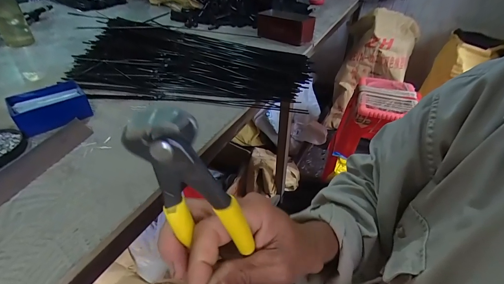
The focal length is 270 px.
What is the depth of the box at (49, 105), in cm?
48.9
